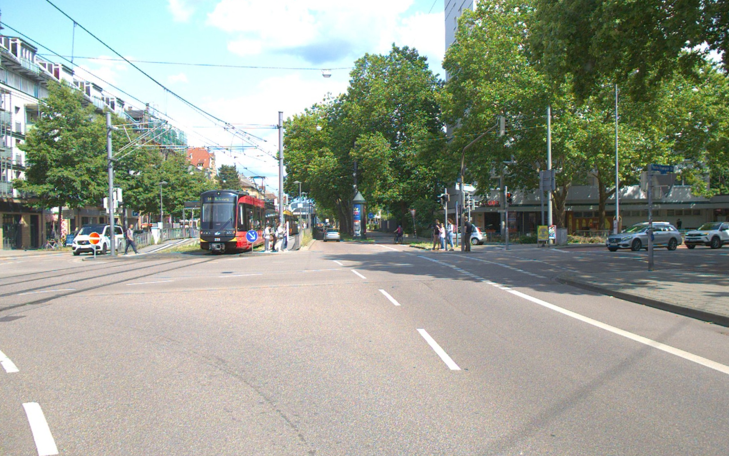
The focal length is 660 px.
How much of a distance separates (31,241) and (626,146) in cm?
5197

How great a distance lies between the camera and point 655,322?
11.2 metres

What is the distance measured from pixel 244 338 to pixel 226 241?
27.0m

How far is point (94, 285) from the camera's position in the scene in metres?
18.2

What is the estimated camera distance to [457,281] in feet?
61.3

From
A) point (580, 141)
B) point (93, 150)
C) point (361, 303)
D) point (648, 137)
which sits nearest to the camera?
point (361, 303)

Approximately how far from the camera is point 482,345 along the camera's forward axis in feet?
29.5

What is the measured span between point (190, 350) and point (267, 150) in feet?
101

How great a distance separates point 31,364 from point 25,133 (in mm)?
51837

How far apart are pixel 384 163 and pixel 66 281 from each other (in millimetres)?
58110

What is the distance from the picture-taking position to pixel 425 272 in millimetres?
21629

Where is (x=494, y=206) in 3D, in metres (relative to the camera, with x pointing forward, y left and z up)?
(69.30, -13.63, 2.18)

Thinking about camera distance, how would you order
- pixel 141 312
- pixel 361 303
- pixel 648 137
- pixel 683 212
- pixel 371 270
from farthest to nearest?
pixel 683 212 > pixel 648 137 > pixel 371 270 > pixel 361 303 > pixel 141 312

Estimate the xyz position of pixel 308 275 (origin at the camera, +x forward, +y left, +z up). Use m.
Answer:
(20.57, 1.72, -1.40)

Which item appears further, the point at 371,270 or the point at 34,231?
the point at 34,231

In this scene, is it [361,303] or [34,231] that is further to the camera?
[34,231]

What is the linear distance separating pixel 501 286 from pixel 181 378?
11775 millimetres

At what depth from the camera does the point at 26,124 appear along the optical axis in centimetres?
6072

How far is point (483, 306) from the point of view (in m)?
13.4

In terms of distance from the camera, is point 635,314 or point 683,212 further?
point 683,212

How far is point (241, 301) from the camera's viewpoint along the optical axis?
14.0 metres

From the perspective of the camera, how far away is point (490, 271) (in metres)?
22.2

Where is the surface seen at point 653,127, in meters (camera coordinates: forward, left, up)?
(53.39, -23.45, 7.75)
